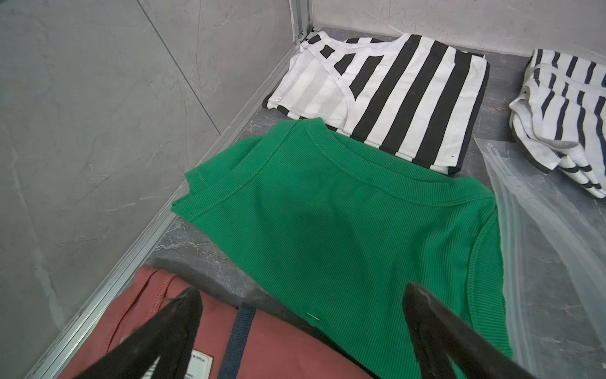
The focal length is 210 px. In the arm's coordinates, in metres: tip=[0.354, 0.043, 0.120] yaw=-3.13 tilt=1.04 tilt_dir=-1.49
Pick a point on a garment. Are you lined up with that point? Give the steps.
Garment: pixel (339, 223)
Spot straight below the gripper: (315, 316)
Error right in the picture ≈ 0.028 m
Error up in the picture ≈ 0.077 m
Picture right, in the arm's axes = (cos(yaw), sin(yaw)) = (cos(-3.13), sin(-3.13)) = (-1.000, -0.012)
Picture up, in the arm's axes = (-sin(yaw), cos(yaw)) = (0.012, -1.000)
Move = error right * picture right + error up * picture up = 0.028 * (-1.000, -0.012) + 0.077 * (0.012, -1.000) = (-0.027, -0.077) m
Goal = tip + move = (0.354, 0.043) + (-0.027, -0.077) = (0.327, -0.034) m
Distance to move = sqrt((-0.027)^2 + (-0.077)^2) = 0.082 m
Lined up (within 0.02 m)? 0.082 >= 0.02, so no
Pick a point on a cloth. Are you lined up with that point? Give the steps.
Cloth: pixel (546, 138)
Spot straight below the gripper: (315, 316)
Error right in the picture ≈ 0.254 m
Error up in the picture ≈ 0.152 m
Picture right, in the arm's axes = (cos(yaw), sin(yaw)) = (cos(-3.13), sin(-3.13)) = (-1.000, -0.012)
Picture up, in the arm's axes = (-sin(yaw), cos(yaw)) = (0.012, -1.000)
Move = error right * picture right + error up * picture up = 0.254 * (-1.000, -0.012) + 0.152 * (0.012, -1.000) = (-0.252, -0.155) m
Goal = tip + move = (0.354, 0.043) + (-0.252, -0.155) = (0.102, -0.112) m
Distance to move = sqrt((-0.252)^2 + (-0.155)^2) = 0.296 m
Lined up (within 0.02 m)? 0.296 >= 0.02, so no
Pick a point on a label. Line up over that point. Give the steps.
Label: pixel (200, 362)
Spot straight below the gripper: (315, 316)
Error right in the picture ≈ -0.092 m
Error up in the picture ≈ -0.030 m
Picture right, in the arm's axes = (cos(yaw), sin(yaw)) = (cos(-3.13), sin(-3.13)) = (-1.000, -0.012)
Picture up, in the arm's axes = (-sin(yaw), cos(yaw)) = (0.012, -1.000)
Move = error right * picture right + error up * picture up = -0.092 * (-1.000, -0.012) + (-0.030) * (0.012, -1.000) = (0.092, 0.031) m
Goal = tip + move = (0.354, 0.043) + (0.092, 0.031) = (0.446, 0.074) m
Distance to move = sqrt(0.092^2 + 0.031^2) = 0.097 m
Already lined up (within 0.02 m)? 0.097 >= 0.02, so no
